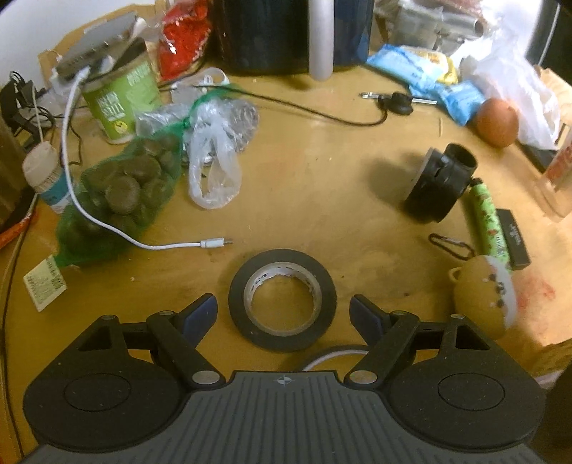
Query: Tell me the x, y and z of the black tape roll as seen from the camera, in inches, with x right, y down, z forward.
Result: (-0.1, 1.5, 6.4)
